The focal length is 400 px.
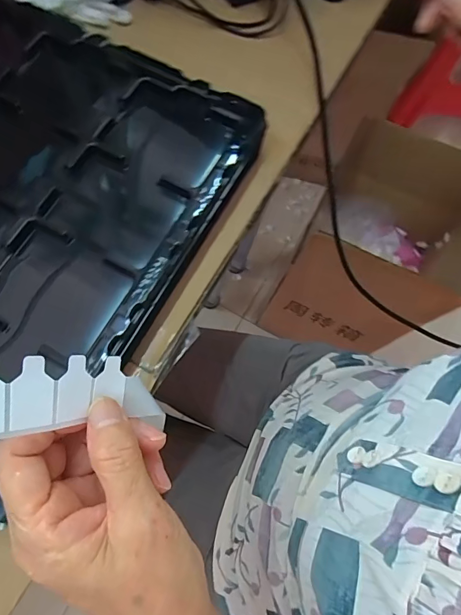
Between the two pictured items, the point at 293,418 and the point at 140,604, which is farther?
the point at 293,418

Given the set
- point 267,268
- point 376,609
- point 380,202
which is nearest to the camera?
point 376,609

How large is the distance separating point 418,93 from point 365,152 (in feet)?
1.779

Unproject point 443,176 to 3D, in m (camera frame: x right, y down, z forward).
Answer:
(0.369, -0.228, 0.816)

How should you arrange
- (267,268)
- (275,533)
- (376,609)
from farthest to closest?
(267,268) > (275,533) > (376,609)

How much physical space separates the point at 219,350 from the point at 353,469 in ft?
1.021

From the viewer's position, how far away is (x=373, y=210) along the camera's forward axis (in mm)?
933

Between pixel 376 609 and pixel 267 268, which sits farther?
pixel 267 268

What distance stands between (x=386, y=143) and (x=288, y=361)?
47.6 centimetres

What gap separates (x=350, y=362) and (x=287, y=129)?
26.6cm

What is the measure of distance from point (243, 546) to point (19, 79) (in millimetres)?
502

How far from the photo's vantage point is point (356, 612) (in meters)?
0.214

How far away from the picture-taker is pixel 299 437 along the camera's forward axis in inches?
15.15

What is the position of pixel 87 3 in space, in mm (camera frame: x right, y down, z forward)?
(-156, -319, 425)

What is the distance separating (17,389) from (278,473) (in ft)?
0.967

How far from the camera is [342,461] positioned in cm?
28.9

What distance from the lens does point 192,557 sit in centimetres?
16.9

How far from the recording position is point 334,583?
0.228 m

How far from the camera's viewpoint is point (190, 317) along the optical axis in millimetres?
331

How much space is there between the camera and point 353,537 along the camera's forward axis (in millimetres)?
233

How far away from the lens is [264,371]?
1.705 ft

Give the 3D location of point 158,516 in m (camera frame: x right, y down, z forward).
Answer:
(-0.030, 0.086, 0.156)

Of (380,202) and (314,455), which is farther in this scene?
(380,202)
